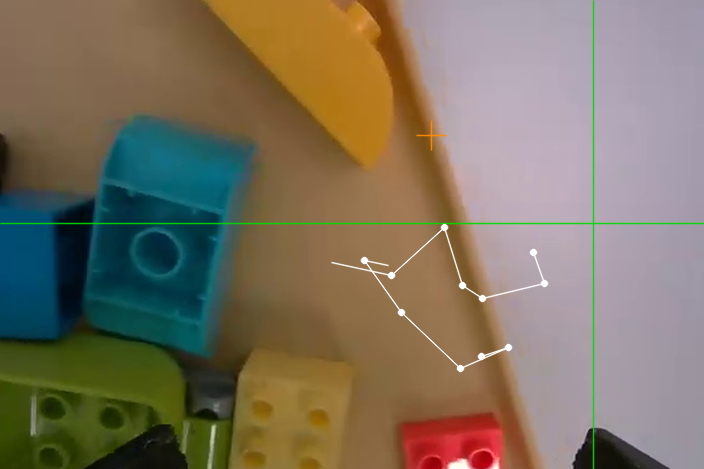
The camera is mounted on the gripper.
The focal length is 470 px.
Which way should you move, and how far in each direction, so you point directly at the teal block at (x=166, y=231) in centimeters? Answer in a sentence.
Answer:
To point right at the teal block at (x=166, y=231), I need to shift 5.4 cm to the left and 3.2 cm up.
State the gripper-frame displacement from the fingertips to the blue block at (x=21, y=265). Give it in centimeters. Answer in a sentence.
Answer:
Your fingertips get to the blue block at (x=21, y=265) if you move the hand 8.4 cm to the left, 2.8 cm up and 3.1 cm forward.
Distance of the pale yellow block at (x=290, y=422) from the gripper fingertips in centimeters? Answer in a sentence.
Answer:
Distance from the claw tips to the pale yellow block at (x=290, y=422) is estimated at 5.0 cm.
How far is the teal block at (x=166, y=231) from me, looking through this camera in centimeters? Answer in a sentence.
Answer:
Seen from the camera, the teal block at (x=166, y=231) lies at a depth of 11.9 cm.
